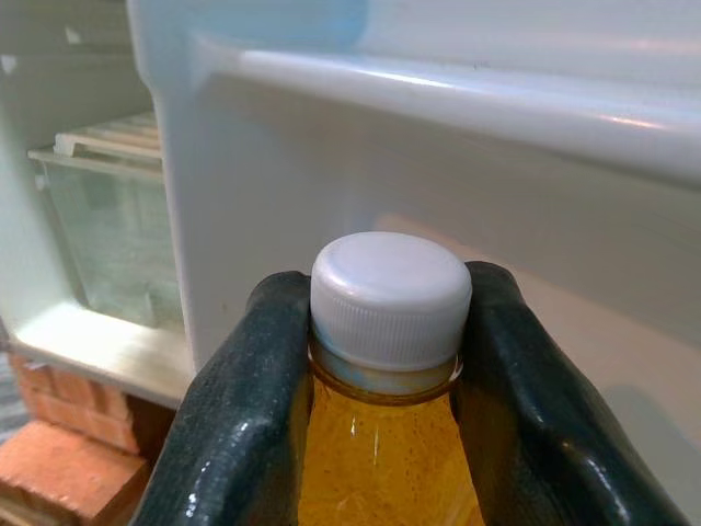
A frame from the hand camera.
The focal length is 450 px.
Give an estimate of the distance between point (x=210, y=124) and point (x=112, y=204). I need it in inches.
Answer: 16.0 in
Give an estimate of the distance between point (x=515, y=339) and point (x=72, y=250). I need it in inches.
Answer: 25.1 in
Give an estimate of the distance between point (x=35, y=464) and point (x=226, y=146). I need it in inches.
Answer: 25.6 in
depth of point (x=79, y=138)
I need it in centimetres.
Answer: 49.9 cm
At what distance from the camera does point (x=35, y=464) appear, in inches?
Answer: 23.6 in
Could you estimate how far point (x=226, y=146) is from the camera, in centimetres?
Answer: 17.5 cm
